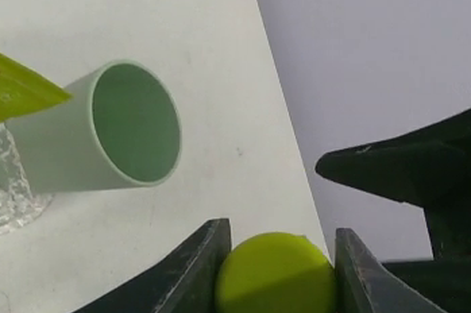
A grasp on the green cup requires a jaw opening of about 7.3 centimeters.
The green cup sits 41.3 centimeters from the camera.
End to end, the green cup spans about 11.2 centimeters.
